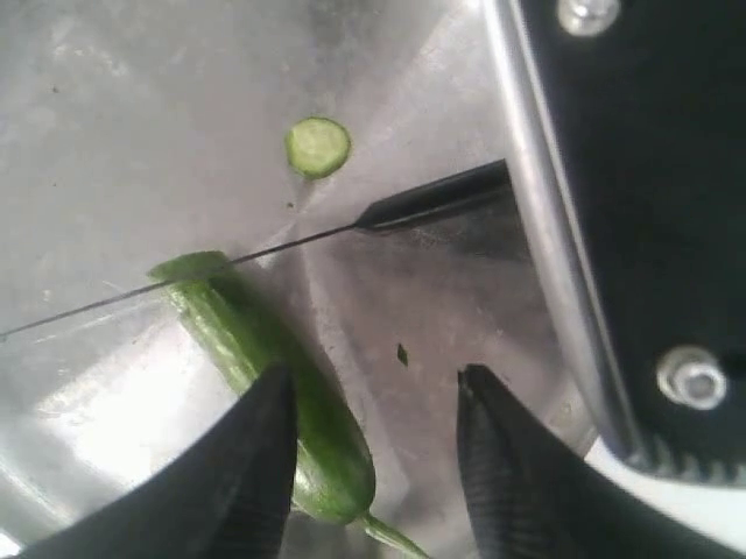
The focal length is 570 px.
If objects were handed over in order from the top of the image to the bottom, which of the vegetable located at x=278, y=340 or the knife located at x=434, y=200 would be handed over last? the vegetable
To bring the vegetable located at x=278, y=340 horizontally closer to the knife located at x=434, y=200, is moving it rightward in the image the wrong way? no
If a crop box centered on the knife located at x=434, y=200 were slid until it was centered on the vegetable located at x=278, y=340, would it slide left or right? left
